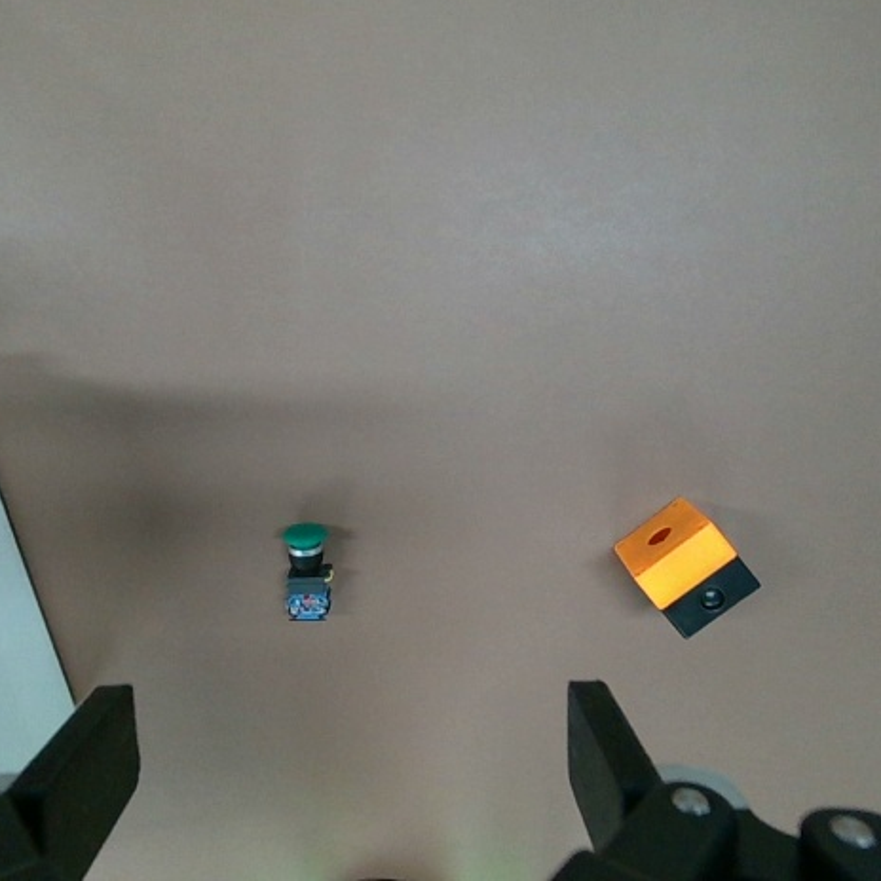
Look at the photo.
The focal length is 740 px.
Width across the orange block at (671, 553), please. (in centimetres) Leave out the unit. 7.2
